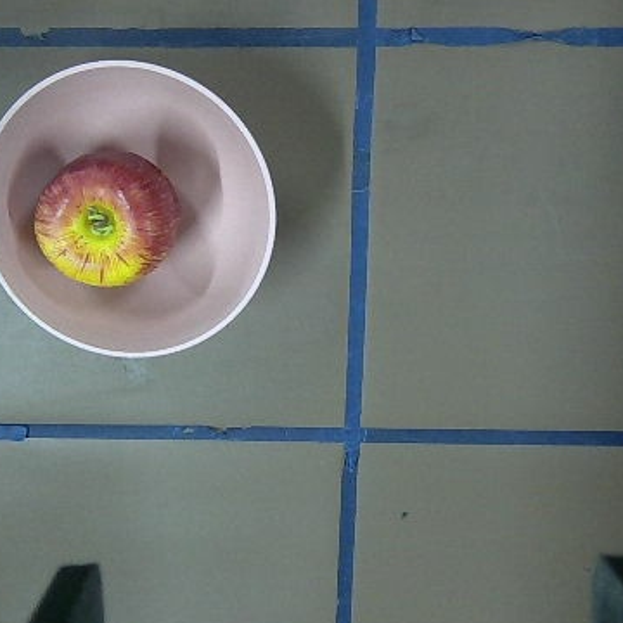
Input: Would the red apple sit on the right once the photo is rotated through 180 degrees?
Output: yes
Input: In which direction, right or left, would the red apple travel across the frame if it were brought toward the middle?
Output: right
